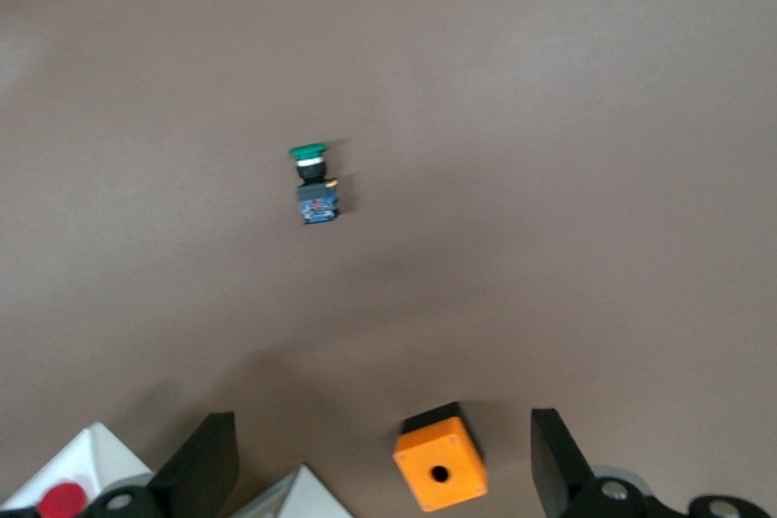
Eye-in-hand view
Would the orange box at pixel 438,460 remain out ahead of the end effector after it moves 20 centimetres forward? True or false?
true
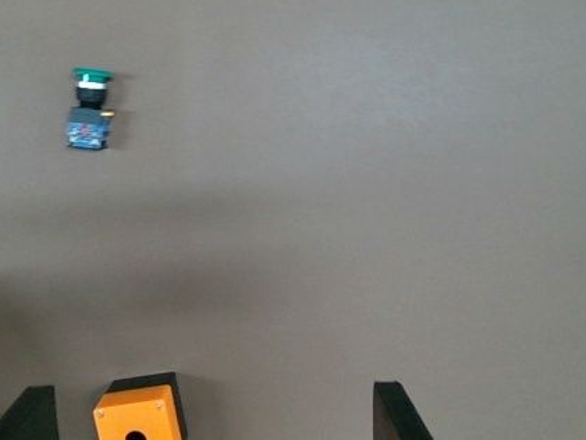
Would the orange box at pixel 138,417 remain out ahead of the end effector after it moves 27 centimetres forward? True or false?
true
